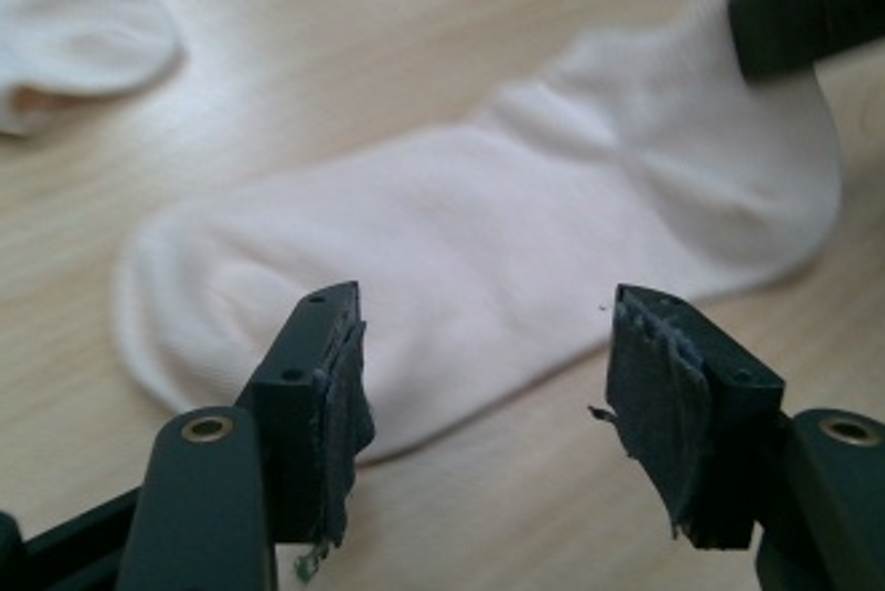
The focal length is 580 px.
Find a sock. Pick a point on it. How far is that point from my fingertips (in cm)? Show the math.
Where the fingertips would meet: pixel (480, 359), depth ≈ 11.4 cm
Sock: pixel (632, 169), depth ≈ 17.1 cm
Ahead = object depth - fingertip depth = 17.1 - 11.4 = 5.7 cm
Right of the fingertips ≈ 5.0 cm
Down from the fingertips ≈ -5.2 cm
Total distance = √(ahead² + right² + down²) = √(5.7² + 5.0² + (-5.2)²) = 9.2 cm
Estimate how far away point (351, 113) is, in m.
0.181
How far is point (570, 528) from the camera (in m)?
0.120
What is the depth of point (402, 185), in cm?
16.7
